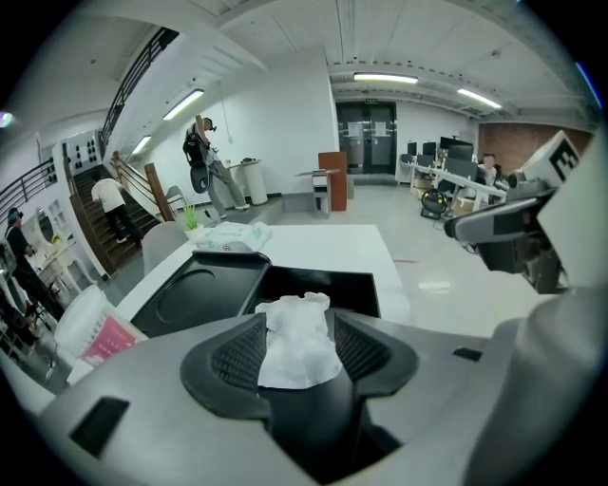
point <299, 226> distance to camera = 41.2 centimetres
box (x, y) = <352, 285>
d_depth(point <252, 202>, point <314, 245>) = 232.2 centimetres
